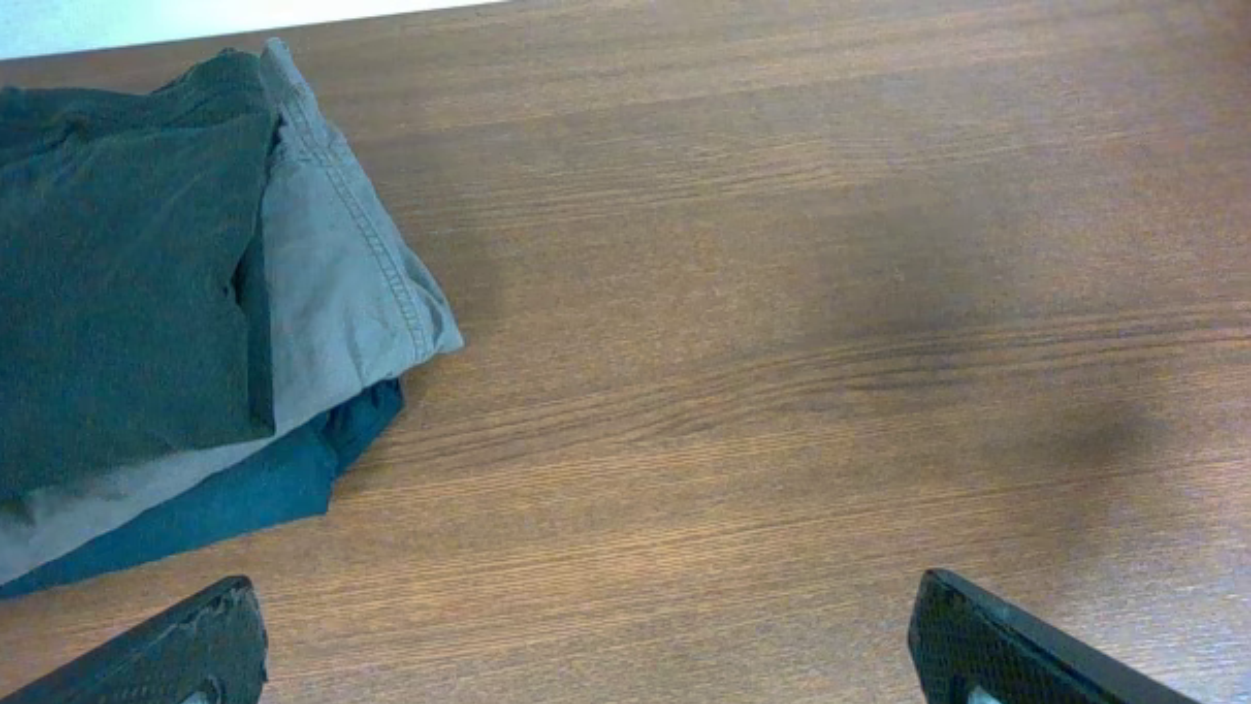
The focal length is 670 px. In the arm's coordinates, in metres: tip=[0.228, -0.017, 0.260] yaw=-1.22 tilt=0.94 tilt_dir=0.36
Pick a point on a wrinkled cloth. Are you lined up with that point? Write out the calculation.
Wrinkled cloth: at (102, 323)
Spot straight below the gripper: (599, 689)
Error right in the picture ≈ -0.217 m
Error up in the picture ≈ 0.138 m
Picture right, in the arm's axes = (cos(yaw), sin(yaw)) = (cos(-1.22), sin(-1.22)) = (0.344, -0.939)
Picture up, in the arm's axes = (-sin(yaw), cos(yaw)) = (0.939, 0.344)
Move = error right · picture right + error up · picture up = -0.217 · (0.344, -0.939) + 0.138 · (0.939, 0.344) = (0.055, 0.251) m
New position = tip + move = (0.228, -0.017) + (0.055, 0.251) = (0.283, 0.234) m
Length of the move = √(0.055² + 0.251²) = 0.257 m
Lined up (within 0.02 m)? 0.257 ≥ 0.02, so no
